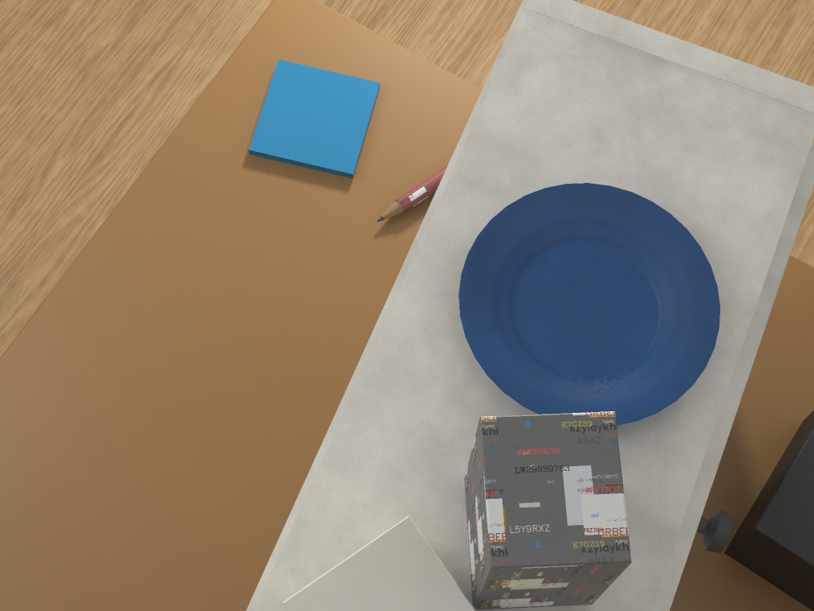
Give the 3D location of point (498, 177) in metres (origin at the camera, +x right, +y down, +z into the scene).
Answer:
(0.056, -0.079, 0.830)

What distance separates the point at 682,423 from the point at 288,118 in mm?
573

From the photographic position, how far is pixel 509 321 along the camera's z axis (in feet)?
2.587

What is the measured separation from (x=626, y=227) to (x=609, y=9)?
1.394 m

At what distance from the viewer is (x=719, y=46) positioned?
2104mm

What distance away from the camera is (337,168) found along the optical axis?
1.208 m

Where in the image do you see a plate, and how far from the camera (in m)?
(589, 302), 0.796 m

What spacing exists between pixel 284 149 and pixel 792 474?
51.8 cm

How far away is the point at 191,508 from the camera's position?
3.617 ft

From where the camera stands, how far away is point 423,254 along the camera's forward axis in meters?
0.810

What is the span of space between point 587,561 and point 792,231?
316 mm

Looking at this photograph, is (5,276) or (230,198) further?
(5,276)

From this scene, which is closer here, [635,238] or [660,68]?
[635,238]

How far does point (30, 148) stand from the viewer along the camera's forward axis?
6.605 ft

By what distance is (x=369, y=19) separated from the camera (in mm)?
2108

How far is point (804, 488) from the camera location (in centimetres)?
102.1

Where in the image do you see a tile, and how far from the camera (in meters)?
(315,118), 1.226 meters

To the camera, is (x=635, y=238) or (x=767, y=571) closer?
(x=635, y=238)

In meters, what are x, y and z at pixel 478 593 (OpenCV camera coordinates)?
(0.037, 0.147, 0.691)
